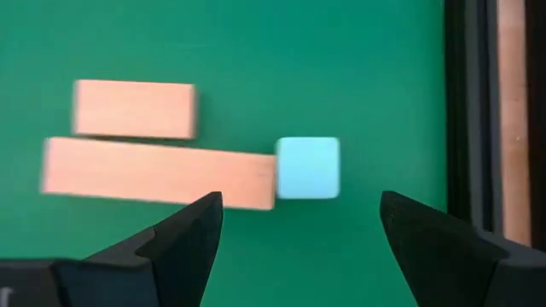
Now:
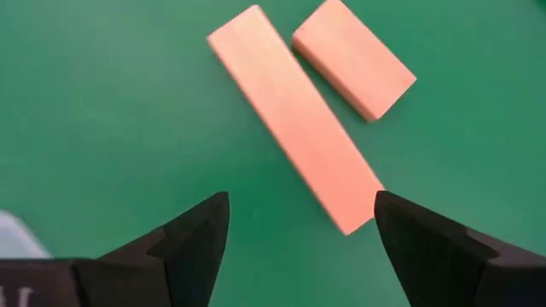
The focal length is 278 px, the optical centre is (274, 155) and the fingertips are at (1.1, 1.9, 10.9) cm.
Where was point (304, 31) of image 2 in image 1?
[84, 124]
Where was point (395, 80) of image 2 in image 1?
[175, 101]
